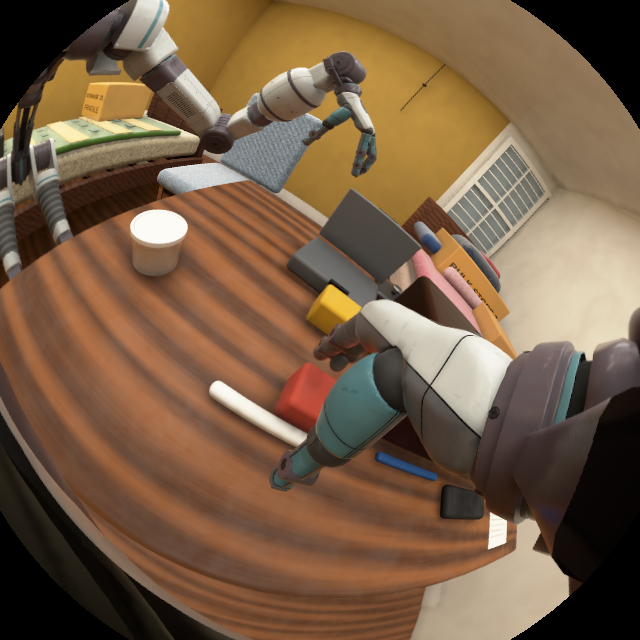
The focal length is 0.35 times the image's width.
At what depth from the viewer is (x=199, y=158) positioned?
51.72 inches

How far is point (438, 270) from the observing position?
4.313 ft

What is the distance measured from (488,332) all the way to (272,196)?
1331 millimetres

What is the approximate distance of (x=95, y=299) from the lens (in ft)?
0.652

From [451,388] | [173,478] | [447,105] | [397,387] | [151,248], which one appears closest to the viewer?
[451,388]

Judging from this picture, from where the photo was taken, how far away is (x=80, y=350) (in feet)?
0.516

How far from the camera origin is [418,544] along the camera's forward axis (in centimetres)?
22.4

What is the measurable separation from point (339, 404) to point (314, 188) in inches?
114.41

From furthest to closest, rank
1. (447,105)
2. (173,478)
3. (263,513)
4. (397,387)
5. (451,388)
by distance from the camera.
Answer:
(447,105) > (263,513) > (173,478) > (397,387) > (451,388)

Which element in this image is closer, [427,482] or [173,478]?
[173,478]

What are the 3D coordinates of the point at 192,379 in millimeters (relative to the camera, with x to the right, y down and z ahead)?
(-156, 73, 238)

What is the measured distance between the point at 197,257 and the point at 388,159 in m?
2.602

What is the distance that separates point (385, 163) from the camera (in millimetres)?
2066

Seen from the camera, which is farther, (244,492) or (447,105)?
(447,105)

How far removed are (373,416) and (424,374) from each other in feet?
0.101

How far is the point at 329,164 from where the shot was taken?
2.239m

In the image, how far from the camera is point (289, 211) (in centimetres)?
69.0

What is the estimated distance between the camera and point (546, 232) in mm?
1437

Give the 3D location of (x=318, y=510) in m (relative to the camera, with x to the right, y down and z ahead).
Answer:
(-0.002, 0.243, 0.214)

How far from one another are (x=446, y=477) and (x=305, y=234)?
2.452 ft

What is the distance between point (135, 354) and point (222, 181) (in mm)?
1049

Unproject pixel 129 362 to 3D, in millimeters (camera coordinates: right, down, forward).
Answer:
(-228, 51, 197)

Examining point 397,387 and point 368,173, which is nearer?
point 397,387
